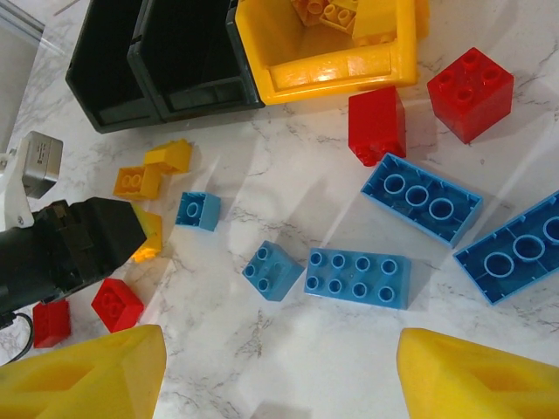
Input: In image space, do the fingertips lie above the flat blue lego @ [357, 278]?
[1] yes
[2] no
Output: [2] no
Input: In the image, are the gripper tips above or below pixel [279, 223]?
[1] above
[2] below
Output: [2] below
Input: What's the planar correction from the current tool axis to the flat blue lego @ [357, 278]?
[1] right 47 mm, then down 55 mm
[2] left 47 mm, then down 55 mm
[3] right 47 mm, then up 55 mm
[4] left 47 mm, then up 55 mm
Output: [1] right 47 mm, then down 55 mm
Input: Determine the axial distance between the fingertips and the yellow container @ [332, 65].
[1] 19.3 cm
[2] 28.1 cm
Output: [1] 19.3 cm
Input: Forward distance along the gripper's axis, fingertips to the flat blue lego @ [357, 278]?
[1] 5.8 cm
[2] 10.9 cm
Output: [2] 10.9 cm
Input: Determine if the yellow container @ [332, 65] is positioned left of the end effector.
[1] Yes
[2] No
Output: [2] No
